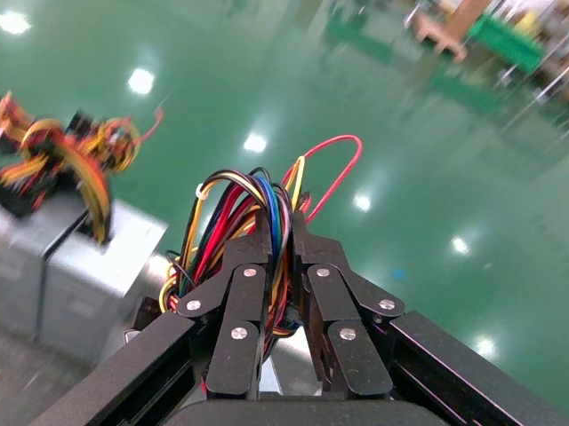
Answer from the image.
farther of pixel (x=380, y=323) and pixel (x=19, y=337):
pixel (x=19, y=337)
pixel (x=340, y=342) depth estimate:
3.4 in
pixel (x=16, y=122) distance from lens:
10.6 in
pixel (x=380, y=323) / pixel (x=340, y=296) distance:
0.4 in
pixel (x=390, y=407)–pixel (x=16, y=122) distance:
12.3 in
far object pixel (x=340, y=296) vs pixel (x=101, y=226):
pixel (x=101, y=226)
